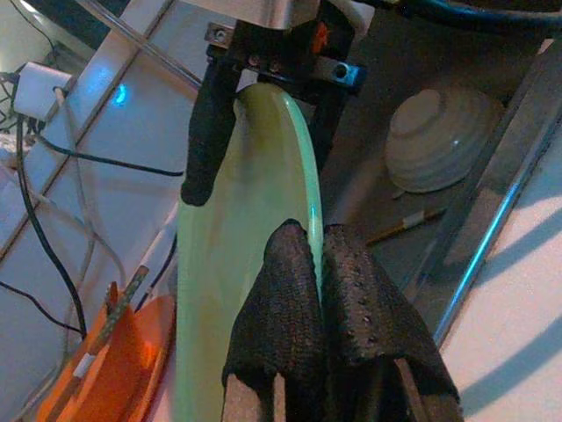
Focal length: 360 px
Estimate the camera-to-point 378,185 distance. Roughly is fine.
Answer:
508 millimetres
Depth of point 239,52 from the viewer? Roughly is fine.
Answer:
163 millimetres
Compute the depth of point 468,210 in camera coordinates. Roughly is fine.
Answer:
154 millimetres
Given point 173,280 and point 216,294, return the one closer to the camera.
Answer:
point 216,294
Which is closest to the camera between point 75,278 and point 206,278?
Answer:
point 206,278
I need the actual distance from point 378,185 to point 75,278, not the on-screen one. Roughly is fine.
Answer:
447 millimetres
